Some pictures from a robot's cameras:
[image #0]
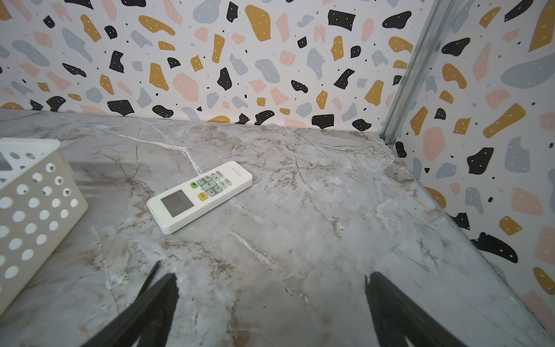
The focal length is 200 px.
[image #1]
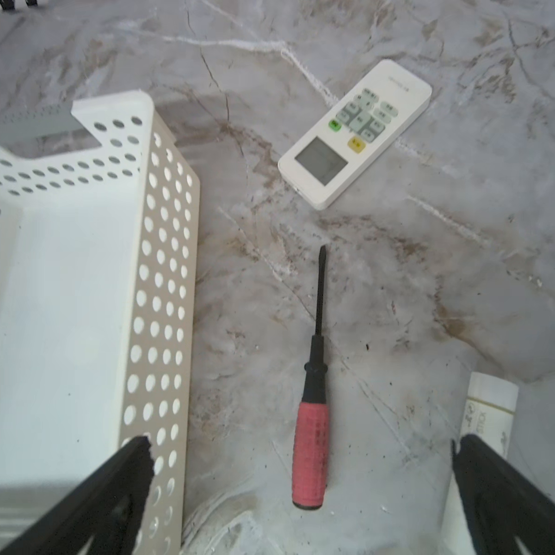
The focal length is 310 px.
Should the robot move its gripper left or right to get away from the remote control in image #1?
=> left
